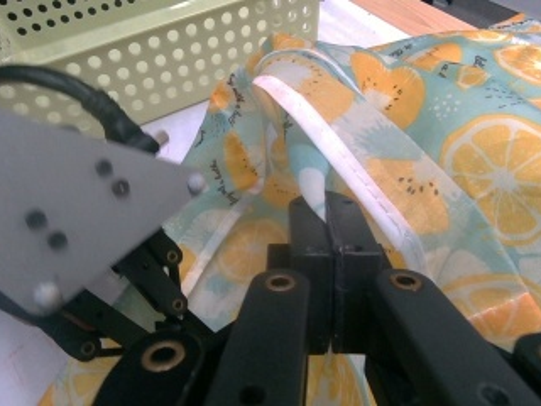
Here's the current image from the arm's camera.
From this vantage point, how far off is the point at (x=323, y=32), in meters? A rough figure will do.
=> 0.41m
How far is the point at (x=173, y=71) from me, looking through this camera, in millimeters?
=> 305mm
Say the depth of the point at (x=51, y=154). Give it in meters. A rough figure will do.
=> 0.11m
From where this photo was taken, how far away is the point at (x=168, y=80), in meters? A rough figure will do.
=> 0.31m
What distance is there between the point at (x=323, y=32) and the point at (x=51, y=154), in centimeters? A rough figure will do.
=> 37cm
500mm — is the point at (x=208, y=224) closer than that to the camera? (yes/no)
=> yes
